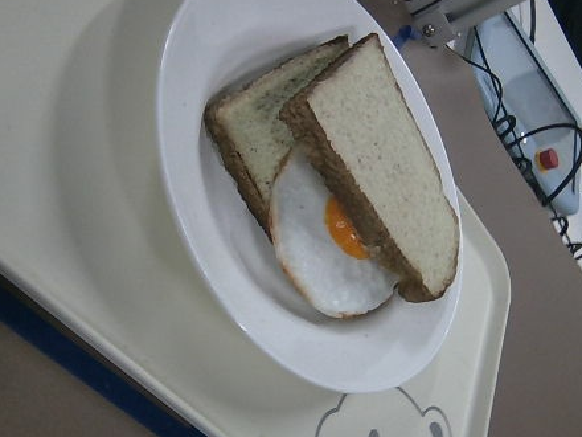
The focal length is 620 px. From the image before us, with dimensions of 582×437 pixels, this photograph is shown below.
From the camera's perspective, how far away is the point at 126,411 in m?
0.238

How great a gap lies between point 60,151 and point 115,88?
4.4 cm

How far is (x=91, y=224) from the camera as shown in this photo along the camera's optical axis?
0.249 meters

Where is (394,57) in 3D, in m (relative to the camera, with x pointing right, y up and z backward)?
(0.064, 0.098, -0.382)

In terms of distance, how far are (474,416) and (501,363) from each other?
69 mm

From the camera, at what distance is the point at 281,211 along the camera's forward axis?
0.296m

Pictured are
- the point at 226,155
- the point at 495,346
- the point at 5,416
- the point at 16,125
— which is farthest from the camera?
the point at 495,346

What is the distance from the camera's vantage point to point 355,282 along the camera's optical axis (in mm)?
308

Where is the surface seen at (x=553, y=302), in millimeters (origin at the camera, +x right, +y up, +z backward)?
(243, -78, -557)

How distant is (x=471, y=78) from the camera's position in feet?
1.790

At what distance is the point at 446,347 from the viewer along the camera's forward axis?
40.8 centimetres

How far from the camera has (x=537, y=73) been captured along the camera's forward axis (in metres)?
0.922

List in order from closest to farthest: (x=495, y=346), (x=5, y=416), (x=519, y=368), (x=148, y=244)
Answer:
(x=5, y=416) < (x=148, y=244) < (x=495, y=346) < (x=519, y=368)

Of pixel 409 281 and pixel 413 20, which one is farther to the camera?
pixel 413 20

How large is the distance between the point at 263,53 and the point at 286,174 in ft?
0.236

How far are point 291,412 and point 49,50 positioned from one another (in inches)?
7.58

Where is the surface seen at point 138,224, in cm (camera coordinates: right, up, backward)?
(-6.5, -0.3, -26.5)

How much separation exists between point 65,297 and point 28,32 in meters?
0.106

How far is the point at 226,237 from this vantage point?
0.287 metres

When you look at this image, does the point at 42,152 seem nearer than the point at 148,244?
Yes

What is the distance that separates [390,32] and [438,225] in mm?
179

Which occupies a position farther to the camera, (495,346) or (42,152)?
(495,346)

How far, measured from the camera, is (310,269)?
0.294 metres
